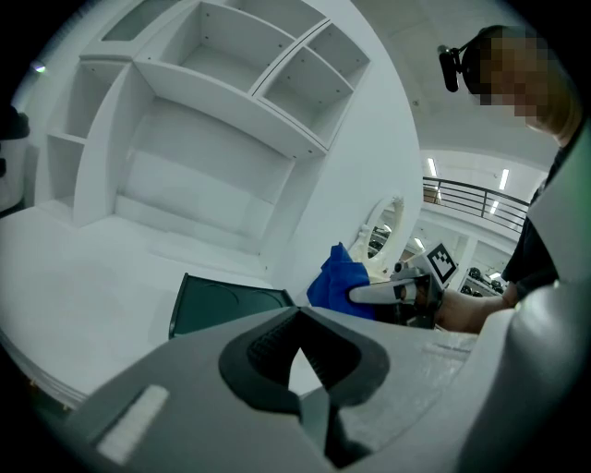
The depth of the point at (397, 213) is 1.170 m.
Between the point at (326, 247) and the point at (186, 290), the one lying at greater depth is the point at (326, 247).
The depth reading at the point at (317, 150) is 0.423 m.
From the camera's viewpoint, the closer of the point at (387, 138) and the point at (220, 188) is the point at (220, 188).
